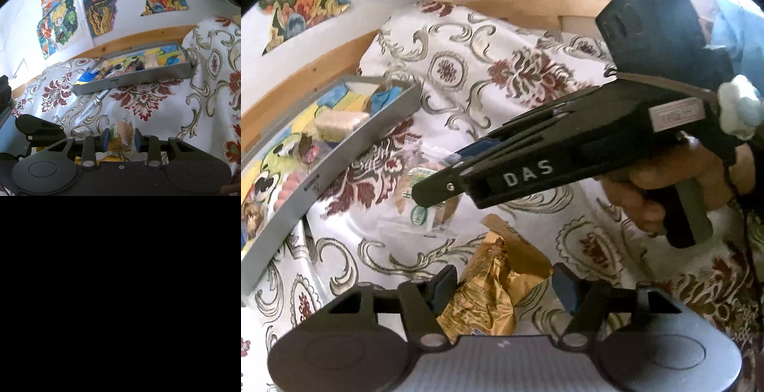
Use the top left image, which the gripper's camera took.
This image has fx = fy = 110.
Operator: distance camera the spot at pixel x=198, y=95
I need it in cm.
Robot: Somewhere near 16.4 cm.
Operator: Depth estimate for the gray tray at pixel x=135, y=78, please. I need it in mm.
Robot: 255 mm.
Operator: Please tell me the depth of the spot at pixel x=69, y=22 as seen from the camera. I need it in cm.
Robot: I'd estimate 51.8 cm.
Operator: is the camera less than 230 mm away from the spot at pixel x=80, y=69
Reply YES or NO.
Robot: NO
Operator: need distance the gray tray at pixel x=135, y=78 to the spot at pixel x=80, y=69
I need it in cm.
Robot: That's roughly 28.8 cm.
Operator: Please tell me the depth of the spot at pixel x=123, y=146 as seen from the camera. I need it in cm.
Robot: Depth: 12.8 cm.
